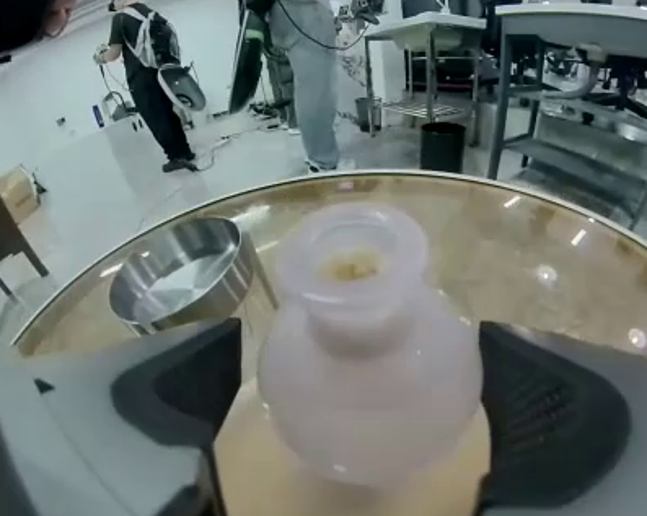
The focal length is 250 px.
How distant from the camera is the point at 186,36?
3.029 meters

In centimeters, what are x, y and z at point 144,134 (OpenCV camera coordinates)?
(-191.6, -117.4, 208.3)

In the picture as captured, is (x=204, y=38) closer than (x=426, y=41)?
No

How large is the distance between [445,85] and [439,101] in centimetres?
19.9

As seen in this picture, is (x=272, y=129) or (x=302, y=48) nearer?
(x=302, y=48)

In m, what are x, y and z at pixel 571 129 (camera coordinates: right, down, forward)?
(1.192, -0.563, 0.714)

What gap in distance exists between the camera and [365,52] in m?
1.259

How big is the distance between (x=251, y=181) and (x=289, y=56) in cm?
77.3

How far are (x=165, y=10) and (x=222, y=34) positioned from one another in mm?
1156

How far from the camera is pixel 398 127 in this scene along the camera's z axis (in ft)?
5.888

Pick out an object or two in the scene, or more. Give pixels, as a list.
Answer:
- container [365, 365]

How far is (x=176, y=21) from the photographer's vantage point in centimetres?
277.4

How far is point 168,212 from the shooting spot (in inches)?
51.94

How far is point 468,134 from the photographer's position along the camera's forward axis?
128.3 centimetres

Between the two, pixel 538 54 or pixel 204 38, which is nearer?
pixel 538 54

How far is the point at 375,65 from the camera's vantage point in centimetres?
153.1

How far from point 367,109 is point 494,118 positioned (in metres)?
0.999

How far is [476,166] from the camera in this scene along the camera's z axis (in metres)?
1.103
